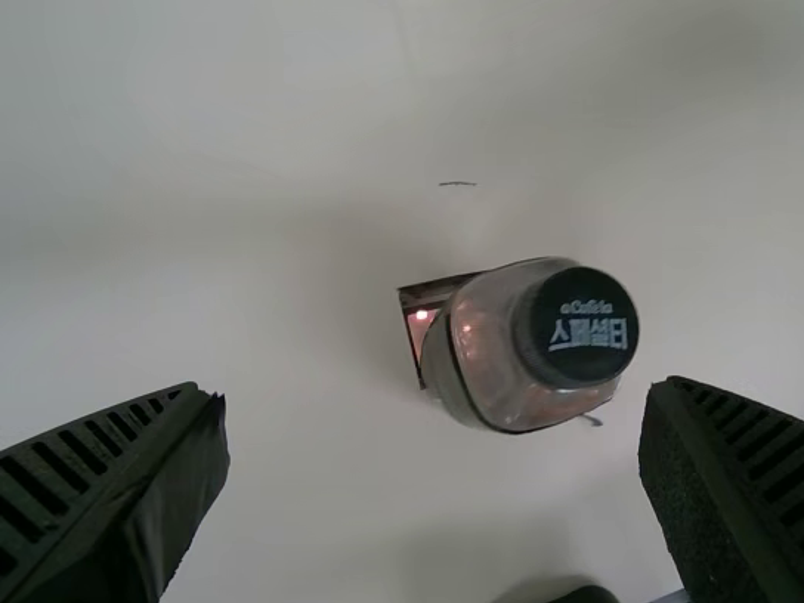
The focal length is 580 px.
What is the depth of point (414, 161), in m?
0.347
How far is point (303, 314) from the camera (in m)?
0.323
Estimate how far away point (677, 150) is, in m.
0.390
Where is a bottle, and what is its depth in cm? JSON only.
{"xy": [529, 346], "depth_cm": 18.2}
